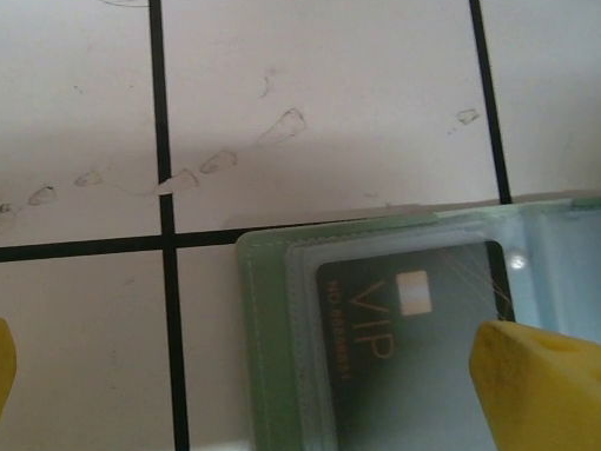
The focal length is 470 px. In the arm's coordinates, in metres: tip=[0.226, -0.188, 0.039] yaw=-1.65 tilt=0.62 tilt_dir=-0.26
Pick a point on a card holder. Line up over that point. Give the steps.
Card holder: pixel (268, 360)
Where the gripper would land: (226, 317)
Error right in the image ≈ 0.011 m
Error up in the image ≈ -0.010 m
Image right, in the arm's axes = (cos(yaw), sin(yaw)) = (cos(-1.65), sin(-1.65)) = (-0.079, -0.997)
Image up, in the arm's axes = (-sin(yaw), cos(yaw)) = (0.997, -0.079)
Move = error right · image right + error up · image up = 0.011 · (-0.079, -0.997) + (-0.010) · (0.997, -0.079) = (-0.011, -0.010) m
New position = tip + move = (0.226, -0.188) + (-0.011, -0.010) = (0.215, -0.198) m
Length of the move = √((-0.011)² + (-0.010)²) = 0.015 m
Lined up before the move (within 0.02 m)? 0.015 < 0.02, so yes
